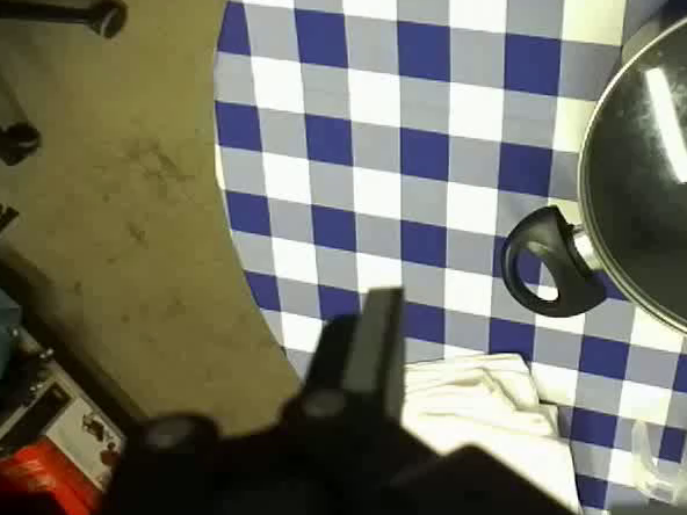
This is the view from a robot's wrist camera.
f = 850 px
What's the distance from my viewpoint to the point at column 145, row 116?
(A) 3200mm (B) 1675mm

(B) 1675mm

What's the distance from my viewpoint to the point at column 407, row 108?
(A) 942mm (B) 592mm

(B) 592mm

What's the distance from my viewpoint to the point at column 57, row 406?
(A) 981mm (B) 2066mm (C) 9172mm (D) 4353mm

(B) 2066mm

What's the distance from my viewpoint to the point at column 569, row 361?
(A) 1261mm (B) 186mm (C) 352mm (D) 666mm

(D) 666mm

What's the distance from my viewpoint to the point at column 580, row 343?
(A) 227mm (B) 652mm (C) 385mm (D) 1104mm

(B) 652mm

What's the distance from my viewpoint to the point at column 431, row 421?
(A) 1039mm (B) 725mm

(B) 725mm

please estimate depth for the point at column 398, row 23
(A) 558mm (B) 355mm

(A) 558mm

